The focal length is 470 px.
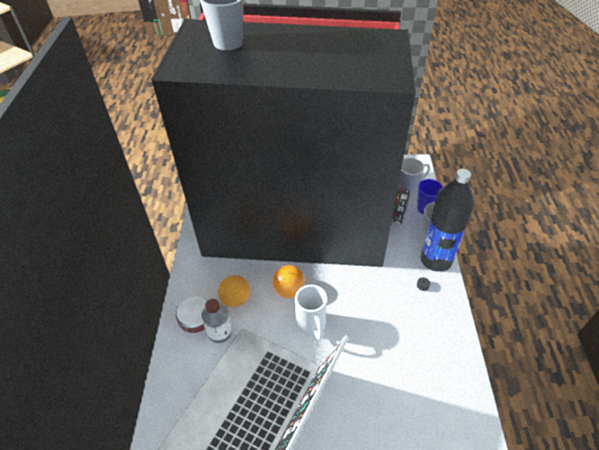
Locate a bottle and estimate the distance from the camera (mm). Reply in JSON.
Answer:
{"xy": [217, 321], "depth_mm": 1057}

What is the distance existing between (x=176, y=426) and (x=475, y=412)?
2.055ft

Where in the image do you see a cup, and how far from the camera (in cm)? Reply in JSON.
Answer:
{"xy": [430, 189], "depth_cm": 137.1}

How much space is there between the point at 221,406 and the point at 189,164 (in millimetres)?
519

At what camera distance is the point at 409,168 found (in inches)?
56.51

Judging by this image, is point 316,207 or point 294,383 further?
point 316,207

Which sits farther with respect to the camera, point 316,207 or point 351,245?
point 351,245

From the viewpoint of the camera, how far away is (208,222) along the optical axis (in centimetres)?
118.3

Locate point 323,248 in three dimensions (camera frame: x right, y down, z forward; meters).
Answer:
(0.061, 0.061, 1.218)

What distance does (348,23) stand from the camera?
1115 millimetres

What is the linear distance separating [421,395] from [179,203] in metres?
1.79

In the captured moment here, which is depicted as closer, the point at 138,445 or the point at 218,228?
the point at 138,445

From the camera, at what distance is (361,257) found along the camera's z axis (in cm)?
123.1

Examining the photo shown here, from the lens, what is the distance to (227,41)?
3.115ft

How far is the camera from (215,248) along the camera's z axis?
1.26m

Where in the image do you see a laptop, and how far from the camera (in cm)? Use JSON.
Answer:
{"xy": [253, 398], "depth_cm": 101.9}

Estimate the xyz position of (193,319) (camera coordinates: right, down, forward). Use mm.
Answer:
(-246, 220, 1125)

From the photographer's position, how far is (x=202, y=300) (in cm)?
115.9

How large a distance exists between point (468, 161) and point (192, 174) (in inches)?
80.22

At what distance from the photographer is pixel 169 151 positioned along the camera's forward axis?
278.0 centimetres
